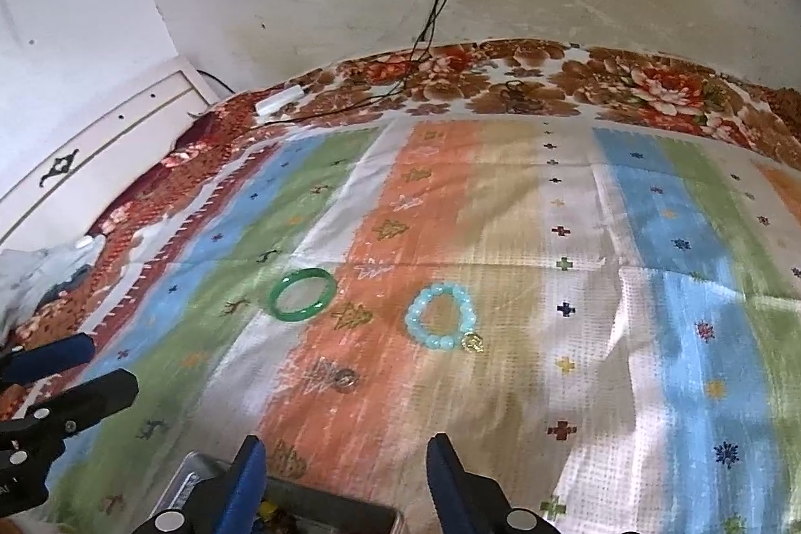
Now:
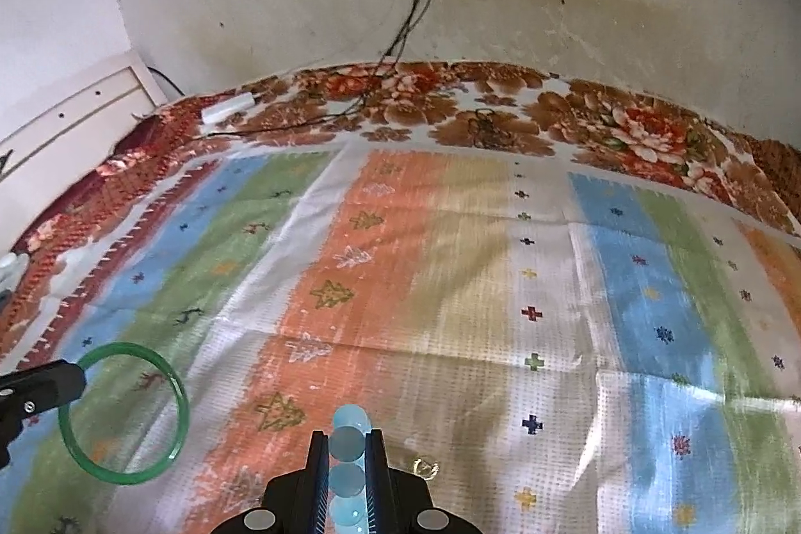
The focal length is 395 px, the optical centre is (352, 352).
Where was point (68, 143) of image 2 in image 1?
[130, 141]
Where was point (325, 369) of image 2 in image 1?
[389, 281]
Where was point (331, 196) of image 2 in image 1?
[384, 160]
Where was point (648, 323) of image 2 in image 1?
[665, 235]
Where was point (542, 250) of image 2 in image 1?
[568, 185]
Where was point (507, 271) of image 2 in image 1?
[538, 201]
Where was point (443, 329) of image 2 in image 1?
[485, 245]
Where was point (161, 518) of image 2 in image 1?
[247, 406]
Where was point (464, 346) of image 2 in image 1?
[504, 256]
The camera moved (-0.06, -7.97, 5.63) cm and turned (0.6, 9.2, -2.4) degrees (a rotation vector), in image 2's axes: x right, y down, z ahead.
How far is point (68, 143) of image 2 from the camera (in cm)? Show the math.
Same point in image 1: (130, 141)
Lens distortion: too large to triangulate
Estimated depth ≈ 73.1 cm
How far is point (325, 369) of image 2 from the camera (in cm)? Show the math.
Same point in image 1: (389, 281)
Lens distortion: small
Corrected for the turn = (389, 281) rotated by (-0.6, -9.2, 2.4) degrees = (328, 286)
Disparity in y = 286 − 369 = -83 px
Pixels from centre = 286 − 352 = -66 px
Depth = (focal length × move down − pixels from centre × move ahead) ÷ disparity = (395 × (-7.97) − (-66) × 5.63) ÷ (-83) = (-3148.15 − (-371.58)) ÷ (-83) = -2776.57 ÷ (-83) = 33.5 cm
